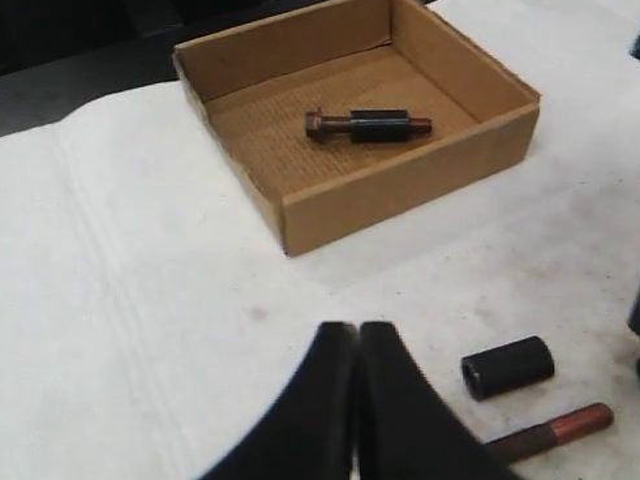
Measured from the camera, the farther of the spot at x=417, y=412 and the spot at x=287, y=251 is the spot at x=287, y=251.
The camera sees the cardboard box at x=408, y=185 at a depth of 0.328 meters.
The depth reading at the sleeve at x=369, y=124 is 0.369 meters.
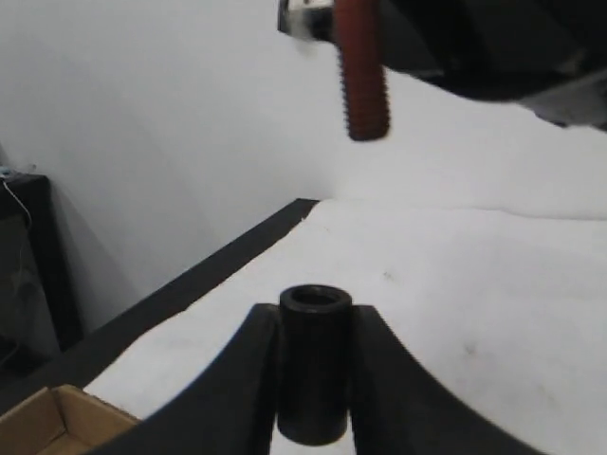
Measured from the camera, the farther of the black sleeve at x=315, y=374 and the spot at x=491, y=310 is the spot at x=491, y=310.
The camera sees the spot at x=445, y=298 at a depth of 0.496 meters.
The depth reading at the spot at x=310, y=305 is 0.110 meters.
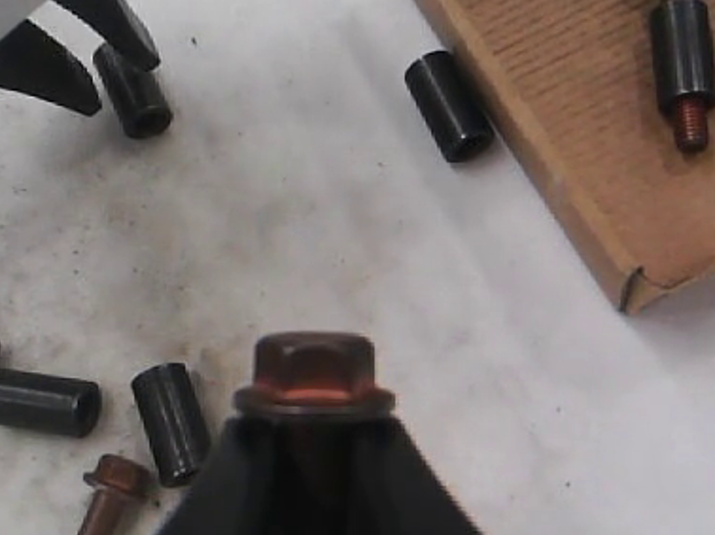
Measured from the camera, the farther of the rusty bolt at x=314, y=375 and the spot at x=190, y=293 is the spot at x=190, y=293.
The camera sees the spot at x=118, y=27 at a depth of 0.280 meters.
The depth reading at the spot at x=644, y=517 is 0.267 meters.
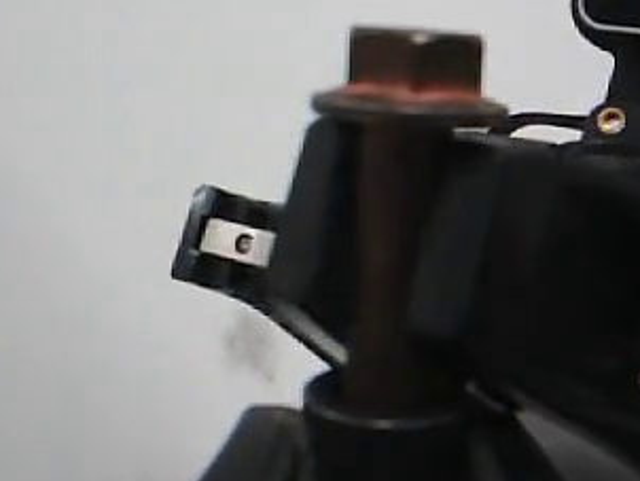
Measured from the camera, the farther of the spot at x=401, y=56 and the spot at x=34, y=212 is the spot at x=34, y=212.
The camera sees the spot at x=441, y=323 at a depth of 0.098 meters.
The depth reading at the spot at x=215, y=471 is 0.099 meters.
